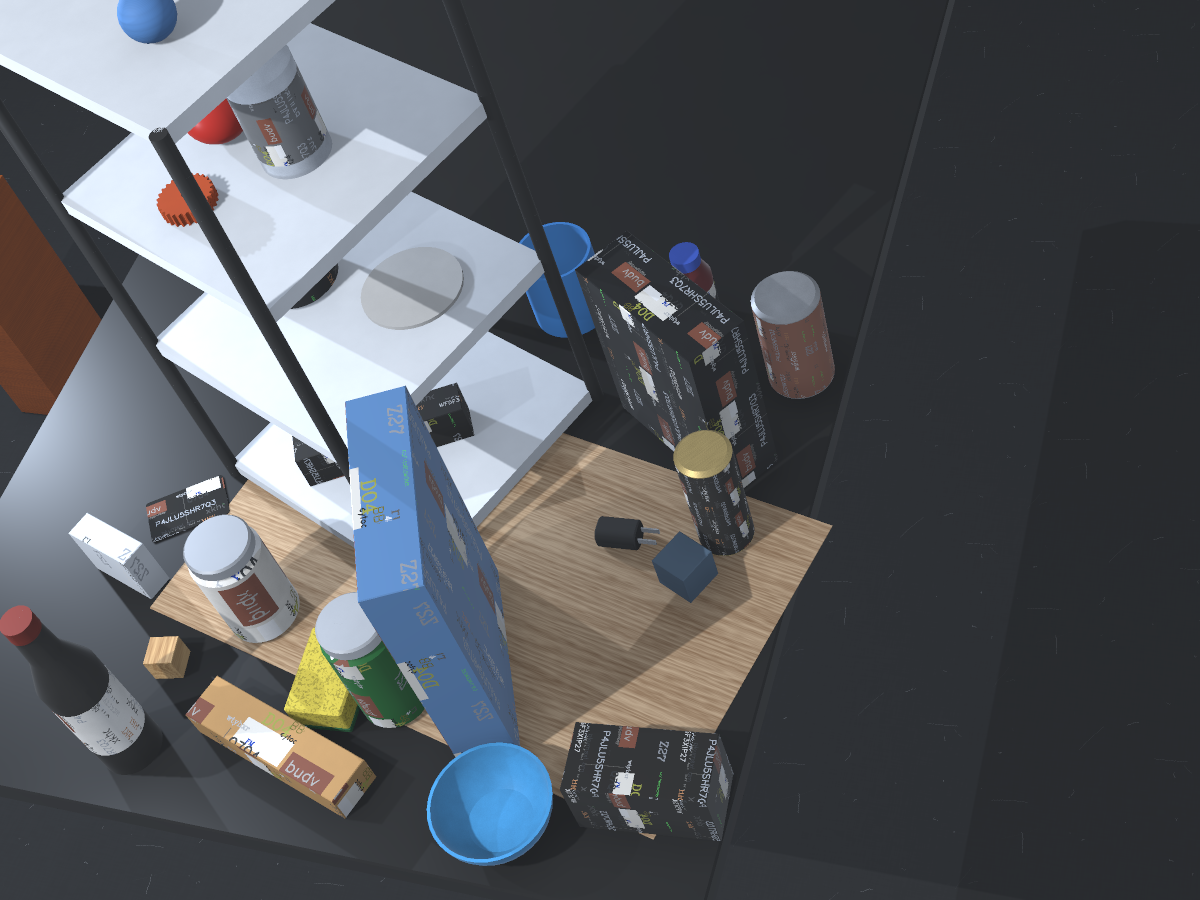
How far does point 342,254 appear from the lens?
56.15 inches

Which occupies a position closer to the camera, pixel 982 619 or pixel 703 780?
pixel 703 780

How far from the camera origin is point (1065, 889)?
2.28 metres

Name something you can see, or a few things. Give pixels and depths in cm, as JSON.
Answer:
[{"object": "card", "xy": [187, 508], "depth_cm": 183.1}, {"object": "bowl", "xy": [490, 804], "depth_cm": 154.1}]

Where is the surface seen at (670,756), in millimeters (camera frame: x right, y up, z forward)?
(58, -252, 1451)

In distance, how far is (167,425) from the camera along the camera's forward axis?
191.2 centimetres

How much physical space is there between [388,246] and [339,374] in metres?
0.16

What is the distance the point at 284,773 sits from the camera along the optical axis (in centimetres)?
157.3

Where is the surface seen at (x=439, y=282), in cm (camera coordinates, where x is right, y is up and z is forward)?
(-14.9, 15.6, 163.8)

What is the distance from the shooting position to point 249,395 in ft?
5.29

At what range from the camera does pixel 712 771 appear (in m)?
1.44

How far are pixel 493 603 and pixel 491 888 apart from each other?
262 millimetres

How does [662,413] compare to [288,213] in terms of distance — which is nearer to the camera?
[288,213]

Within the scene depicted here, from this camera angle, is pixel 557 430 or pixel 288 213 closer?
pixel 288 213

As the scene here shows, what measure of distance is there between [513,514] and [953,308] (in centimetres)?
137.8

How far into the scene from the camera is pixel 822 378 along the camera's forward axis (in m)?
1.72

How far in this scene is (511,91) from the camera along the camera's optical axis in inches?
83.23

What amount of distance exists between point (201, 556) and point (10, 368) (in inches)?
65.49
